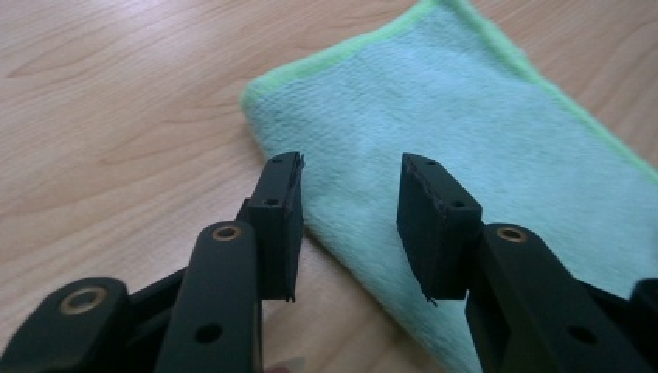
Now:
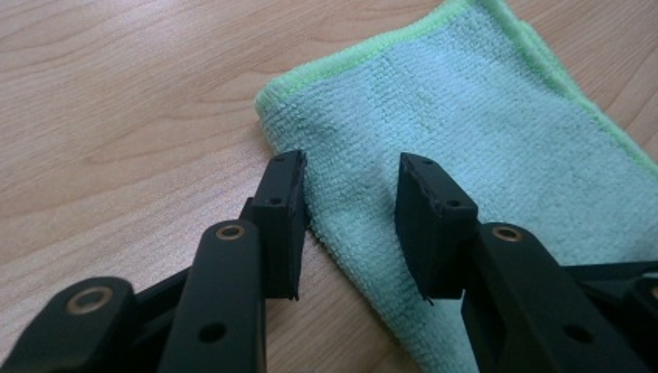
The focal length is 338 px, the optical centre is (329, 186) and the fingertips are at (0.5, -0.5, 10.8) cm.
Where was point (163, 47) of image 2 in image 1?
[165, 61]
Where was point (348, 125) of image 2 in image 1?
[320, 118]
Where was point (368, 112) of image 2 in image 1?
[342, 106]
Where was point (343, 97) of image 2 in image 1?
[317, 93]
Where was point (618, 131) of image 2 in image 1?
[589, 116]
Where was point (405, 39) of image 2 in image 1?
[377, 40]
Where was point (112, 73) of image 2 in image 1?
[122, 87]
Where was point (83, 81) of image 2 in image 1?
[97, 94]
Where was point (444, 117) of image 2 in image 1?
[412, 108]
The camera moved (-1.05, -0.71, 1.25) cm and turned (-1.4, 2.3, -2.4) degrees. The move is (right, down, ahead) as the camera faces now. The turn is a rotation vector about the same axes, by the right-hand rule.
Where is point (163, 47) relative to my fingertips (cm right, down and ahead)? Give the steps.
In image 1: (165, 61)
Lens distortion: small, but the shift is too small to rely on once the turn is undone
Depth ≈ 12.5 cm
Right of the camera = (x − centre x) × depth / focal length = (163 − 329) × 12.5 / 338 = -6.1 cm
Down from the camera = (y − centre y) × depth / focal length = (47 − 186) × 12.5 / 338 = -5.1 cm
Offset = (right, down, depth) − fingertips = (-6.1, -5.1, 12.5) − (0.5, -0.5, 10.8) = (-6.6, -4.6, 1.7) cm
Between the fingers? no
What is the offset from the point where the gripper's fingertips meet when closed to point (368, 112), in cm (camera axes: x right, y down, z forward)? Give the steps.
In image 1: (342, 106)
Lens distortion: small
With the camera's turn undone = (342, 106) rotated by (1.4, -2.3, 2.4) degrees = (332, 98)
Parallax in x = 332 − 368 = -36 px
Pixels from centre = 332 − 329 = 3 px
Depth = (focal length × move right − pixels from centre × move ahead) / parallax = (338 × (-1.05) − 3 × 1.25) / (-36) = (-354.9 − 3.75) / (-36) = -358.65 / (-36) = 10.0 cm
Right of the camera = (x − centre x) × depth / focal length = (368 − 329) × 10.0 / 338 = 1.2 cm
Down from the camera = (y − centre y) × depth / focal length = (112 − 186) × 10.0 / 338 = -2.2 cm
Offset = (right, down, depth) − fingertips = (1.2, -2.2, 10.0) − (0.5, -0.5, 10.8) = (0.7, -1.7, -0.8) cm
Between the fingers? no
